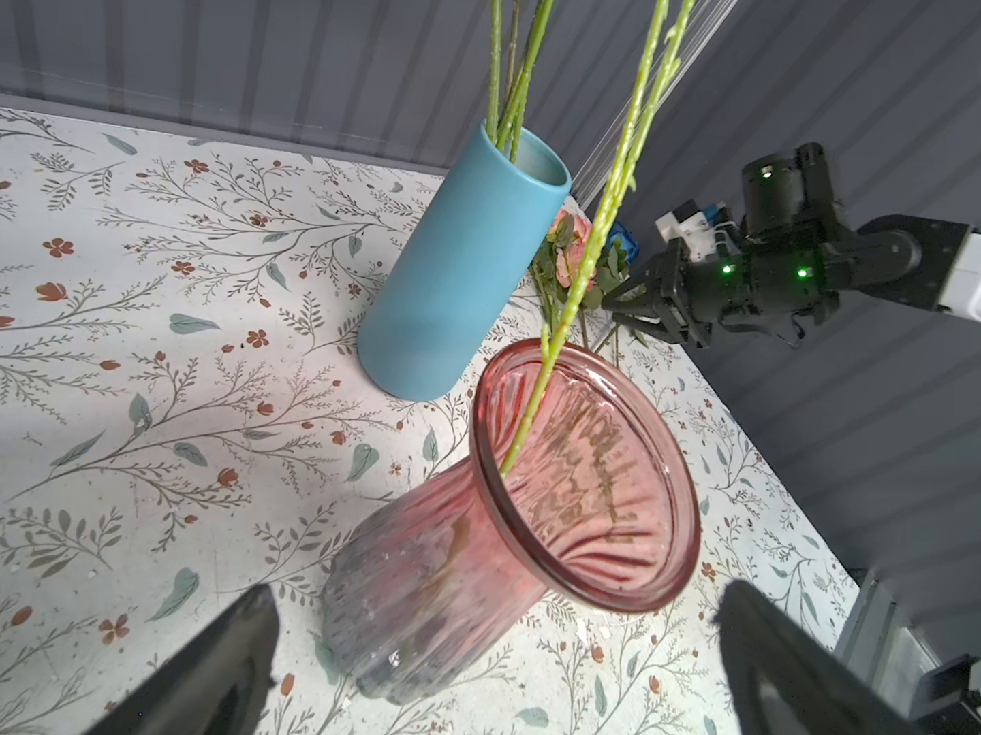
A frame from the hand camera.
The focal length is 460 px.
(1) How far laterally do the gripper fingers have to travel to be aligned with the blue vase at (454, 279)?
a) right 1 inch b) left 1 inch
Solution: b
(2) tcp to the pink vase at (586, 525) along the approach axis, how far
a) 3 inches b) 2 inches
Solution: a
(3) Tell me the distance from the viewpoint to the blue vase at (454, 279).
a) 13 inches b) 19 inches
Solution: a
